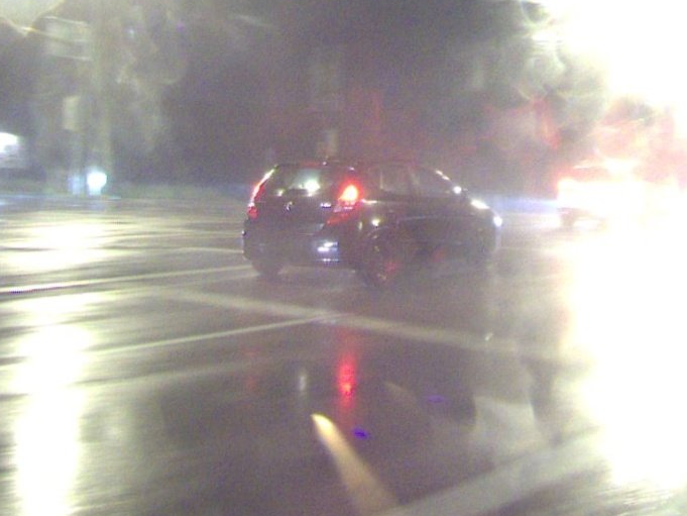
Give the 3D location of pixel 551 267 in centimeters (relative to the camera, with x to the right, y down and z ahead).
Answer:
(261, 9, 1320)

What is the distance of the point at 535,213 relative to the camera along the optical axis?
865 inches

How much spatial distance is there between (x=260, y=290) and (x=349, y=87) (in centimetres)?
241

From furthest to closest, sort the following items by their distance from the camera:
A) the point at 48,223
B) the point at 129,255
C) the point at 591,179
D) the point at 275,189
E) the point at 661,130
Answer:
the point at 661,130 > the point at 591,179 > the point at 48,223 > the point at 129,255 > the point at 275,189

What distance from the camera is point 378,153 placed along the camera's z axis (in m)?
11.9

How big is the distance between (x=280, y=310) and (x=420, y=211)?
347 centimetres

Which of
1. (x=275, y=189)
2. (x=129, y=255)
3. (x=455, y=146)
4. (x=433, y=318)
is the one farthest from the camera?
(x=129, y=255)

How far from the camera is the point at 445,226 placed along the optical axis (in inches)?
511

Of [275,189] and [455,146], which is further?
[455,146]

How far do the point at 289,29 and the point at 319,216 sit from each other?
198 centimetres

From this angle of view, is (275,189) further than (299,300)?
Yes

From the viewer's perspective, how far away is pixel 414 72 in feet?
35.3

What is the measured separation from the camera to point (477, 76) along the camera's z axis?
42.4m

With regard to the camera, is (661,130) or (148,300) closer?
(148,300)

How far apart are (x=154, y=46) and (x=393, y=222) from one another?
116 ft

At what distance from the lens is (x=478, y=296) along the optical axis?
10.4m

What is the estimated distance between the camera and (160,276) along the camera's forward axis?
1119 cm

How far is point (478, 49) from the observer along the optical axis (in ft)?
139

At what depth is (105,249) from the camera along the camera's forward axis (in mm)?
14059

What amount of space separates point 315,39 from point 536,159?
36.2 meters

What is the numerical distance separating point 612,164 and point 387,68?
1207cm

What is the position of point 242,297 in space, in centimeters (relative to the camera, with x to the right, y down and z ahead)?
(-100, 37, 983)

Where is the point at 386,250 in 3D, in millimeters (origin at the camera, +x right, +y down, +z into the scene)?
(491, -88, 11949)
